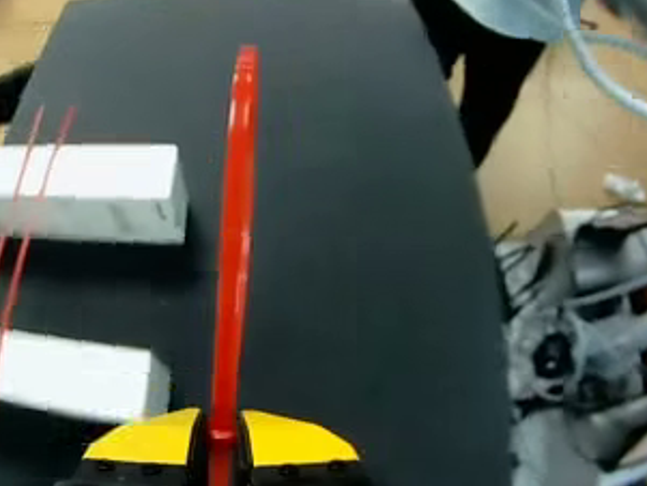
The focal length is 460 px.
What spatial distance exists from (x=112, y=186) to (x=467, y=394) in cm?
45.4

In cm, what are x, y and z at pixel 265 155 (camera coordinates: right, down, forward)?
(-7.6, -11.5, 59.4)

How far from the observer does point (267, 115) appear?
62.5 cm

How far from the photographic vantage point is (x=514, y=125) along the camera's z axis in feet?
6.019

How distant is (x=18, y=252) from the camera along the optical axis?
1.553 ft

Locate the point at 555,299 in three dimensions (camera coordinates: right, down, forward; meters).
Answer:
(0.684, 0.169, 1.200)

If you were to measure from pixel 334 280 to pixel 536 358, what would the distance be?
960mm

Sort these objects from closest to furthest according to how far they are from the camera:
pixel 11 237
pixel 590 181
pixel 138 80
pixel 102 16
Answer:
1. pixel 11 237
2. pixel 138 80
3. pixel 102 16
4. pixel 590 181

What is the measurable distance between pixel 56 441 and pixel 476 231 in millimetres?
572

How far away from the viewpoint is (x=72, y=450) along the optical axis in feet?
1.292

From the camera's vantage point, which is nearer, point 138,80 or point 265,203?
point 265,203

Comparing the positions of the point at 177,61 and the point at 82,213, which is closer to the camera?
the point at 82,213

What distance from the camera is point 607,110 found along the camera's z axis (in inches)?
79.88

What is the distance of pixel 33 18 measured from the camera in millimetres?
1749

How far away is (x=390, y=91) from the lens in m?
0.684

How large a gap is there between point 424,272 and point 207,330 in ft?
0.881

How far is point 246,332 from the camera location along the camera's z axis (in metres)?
0.488

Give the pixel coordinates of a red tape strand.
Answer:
(231, 244)
